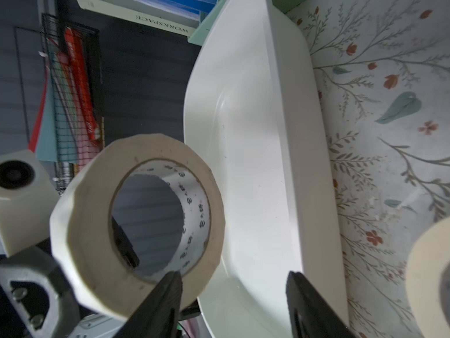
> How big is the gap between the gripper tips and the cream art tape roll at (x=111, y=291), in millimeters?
The gap is 69 mm.
